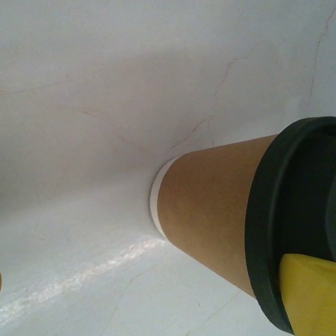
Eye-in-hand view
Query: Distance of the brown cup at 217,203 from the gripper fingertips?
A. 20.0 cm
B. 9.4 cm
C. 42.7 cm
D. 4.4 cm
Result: D.
